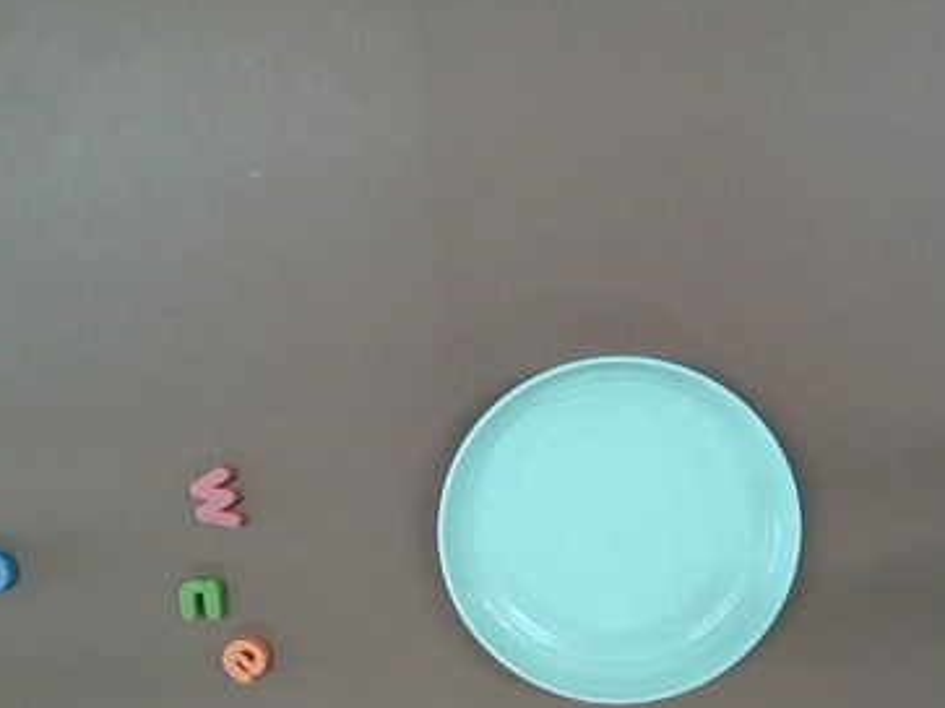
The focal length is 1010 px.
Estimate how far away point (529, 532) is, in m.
0.572
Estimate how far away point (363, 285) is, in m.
0.548
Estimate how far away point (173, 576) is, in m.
0.585
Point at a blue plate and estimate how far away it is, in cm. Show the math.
Location: (618, 532)
Opposite edges: (438, 531), (800, 531)
Size in pixels = 800 - 438 = 362 px
Real size ≈ 19.8 cm
Depth = focal length * real size / size in pixels = 1010 * 19.8 / 362 = 55.2 cm
